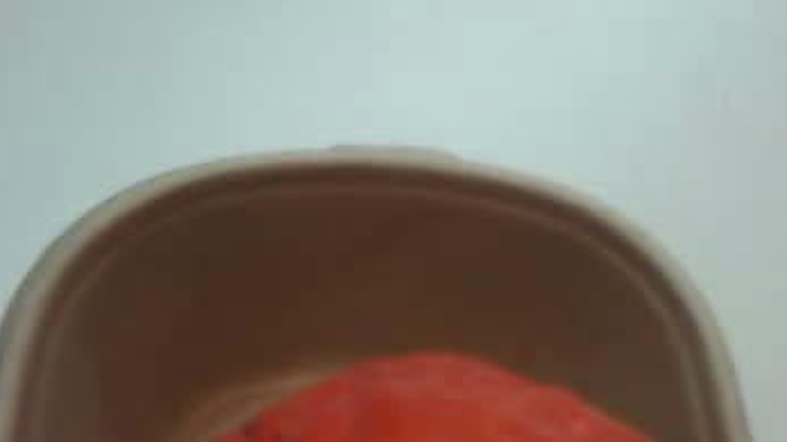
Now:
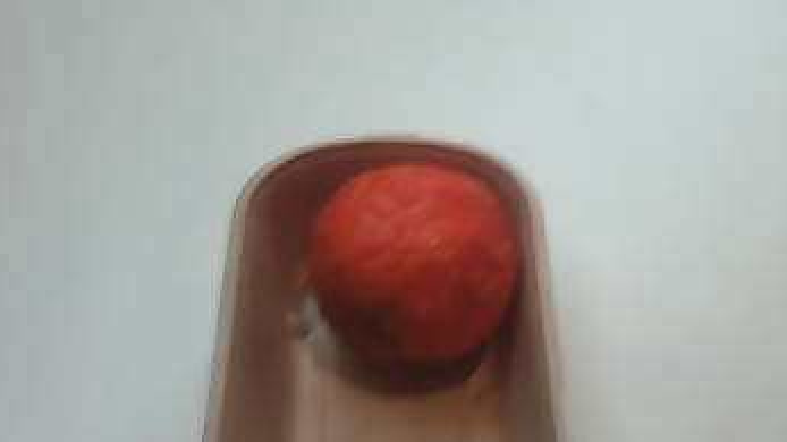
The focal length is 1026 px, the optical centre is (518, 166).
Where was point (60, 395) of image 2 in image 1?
out of view
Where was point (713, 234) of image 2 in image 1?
out of view
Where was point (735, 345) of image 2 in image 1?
out of view
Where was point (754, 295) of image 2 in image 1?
out of view
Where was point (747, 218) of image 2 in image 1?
out of view
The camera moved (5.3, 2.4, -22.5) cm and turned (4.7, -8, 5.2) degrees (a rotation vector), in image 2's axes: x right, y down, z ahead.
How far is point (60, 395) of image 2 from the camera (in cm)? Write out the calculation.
Match in image 1: out of view, so can't triangulate
Depth by eye ≈ 37.3 cm
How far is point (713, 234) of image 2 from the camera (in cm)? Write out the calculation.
Match in image 1: out of view, so can't triangulate
Depth by eye ≈ 45.3 cm
